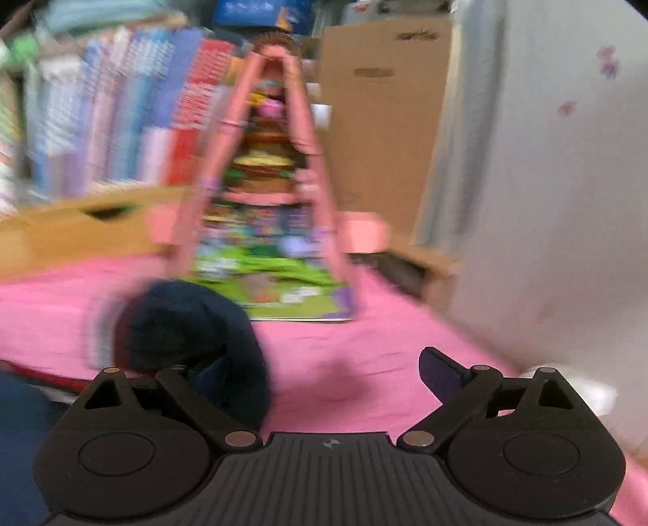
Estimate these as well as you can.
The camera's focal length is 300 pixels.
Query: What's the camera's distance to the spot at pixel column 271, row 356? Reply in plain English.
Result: The spot at pixel column 271, row 356 has a depth from the camera of 186mm.
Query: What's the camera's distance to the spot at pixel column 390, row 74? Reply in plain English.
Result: The spot at pixel column 390, row 74 has a depth from the camera of 257mm.
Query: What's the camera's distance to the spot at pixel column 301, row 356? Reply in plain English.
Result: The spot at pixel column 301, row 356 has a depth from the camera of 189mm.
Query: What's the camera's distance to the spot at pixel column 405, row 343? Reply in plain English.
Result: The spot at pixel column 405, row 343 has a depth from the camera of 217mm.
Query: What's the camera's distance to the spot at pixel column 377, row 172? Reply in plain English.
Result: The spot at pixel column 377, row 172 has a depth from the camera of 297mm.
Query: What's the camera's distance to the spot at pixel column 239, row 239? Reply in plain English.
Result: The spot at pixel column 239, row 239 has a depth from the camera of 229mm.
